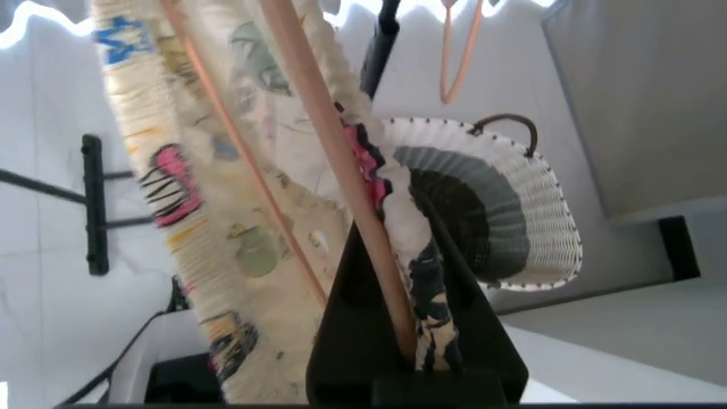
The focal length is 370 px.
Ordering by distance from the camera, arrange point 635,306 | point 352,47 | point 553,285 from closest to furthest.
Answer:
point 553,285
point 635,306
point 352,47

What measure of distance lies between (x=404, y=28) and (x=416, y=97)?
24.6cm

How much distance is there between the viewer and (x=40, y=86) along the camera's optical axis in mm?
1073

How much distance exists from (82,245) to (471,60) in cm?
137.2

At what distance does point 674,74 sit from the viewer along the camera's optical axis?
1.04m

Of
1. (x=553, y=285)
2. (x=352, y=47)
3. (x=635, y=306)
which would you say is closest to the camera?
(x=553, y=285)

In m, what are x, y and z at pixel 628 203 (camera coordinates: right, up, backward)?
(0.885, -0.006, -1.215)

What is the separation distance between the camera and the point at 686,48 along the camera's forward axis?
1.00 m

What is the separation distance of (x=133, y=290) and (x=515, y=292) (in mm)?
1167

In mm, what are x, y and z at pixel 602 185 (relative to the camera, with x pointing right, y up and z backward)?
(850, 58, -1296)

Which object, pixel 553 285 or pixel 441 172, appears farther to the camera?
pixel 441 172

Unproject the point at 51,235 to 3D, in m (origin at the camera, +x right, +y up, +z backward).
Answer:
(-0.878, -0.096, -1.028)

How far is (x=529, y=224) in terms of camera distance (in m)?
0.91

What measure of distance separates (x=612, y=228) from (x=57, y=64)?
6.188 ft

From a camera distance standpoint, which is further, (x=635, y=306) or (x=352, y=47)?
(x=352, y=47)

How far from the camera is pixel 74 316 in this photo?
3.317 ft

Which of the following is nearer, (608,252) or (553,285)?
(553,285)

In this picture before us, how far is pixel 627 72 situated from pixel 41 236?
5.962 ft

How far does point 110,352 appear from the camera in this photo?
101.3 cm

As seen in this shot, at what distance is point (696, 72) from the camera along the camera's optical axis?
0.99 m

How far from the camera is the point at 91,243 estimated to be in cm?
101.7

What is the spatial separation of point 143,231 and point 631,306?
1.37 meters

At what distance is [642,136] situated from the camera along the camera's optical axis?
45.01 inches
